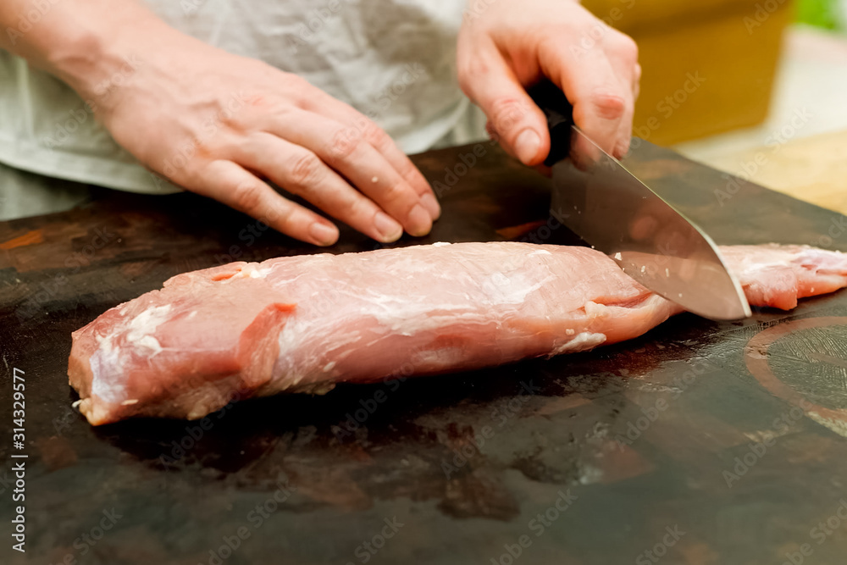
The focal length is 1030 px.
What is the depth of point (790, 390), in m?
0.549
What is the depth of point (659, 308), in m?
0.587
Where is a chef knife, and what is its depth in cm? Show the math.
Location: (633, 220)
Endpoints: (530, 88), (732, 318)
Apparent size = √((732 - 530)² + (318 - 88)²) = 306 px
Physical size ≈ 18.0 cm
Distance = focal length × physical size / apparent size = 1030 × 18.0 / 306 = 60.6 cm
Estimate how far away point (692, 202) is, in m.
0.751
